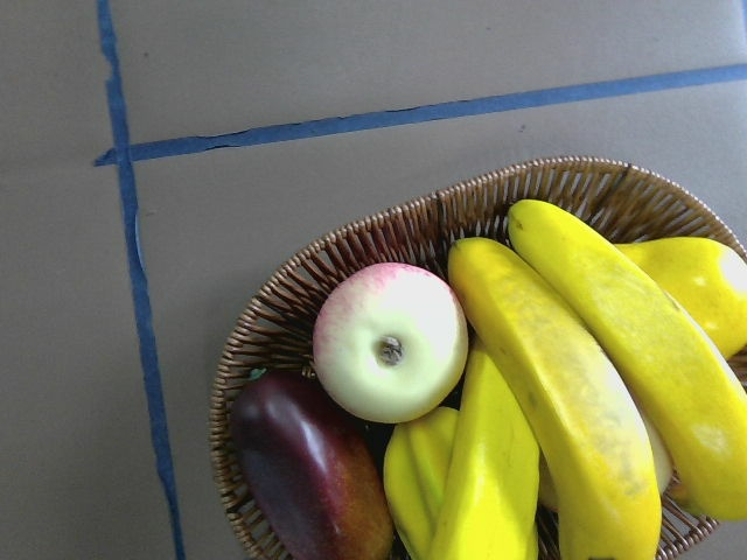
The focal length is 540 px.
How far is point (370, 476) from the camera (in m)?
0.276
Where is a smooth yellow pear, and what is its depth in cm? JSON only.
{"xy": [702, 271], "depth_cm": 26.3}
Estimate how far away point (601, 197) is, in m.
0.307
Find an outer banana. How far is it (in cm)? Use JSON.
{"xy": [574, 399], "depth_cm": 22.8}
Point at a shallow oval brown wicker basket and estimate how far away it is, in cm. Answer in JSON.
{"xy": [628, 203], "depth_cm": 30.7}
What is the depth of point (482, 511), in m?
0.229
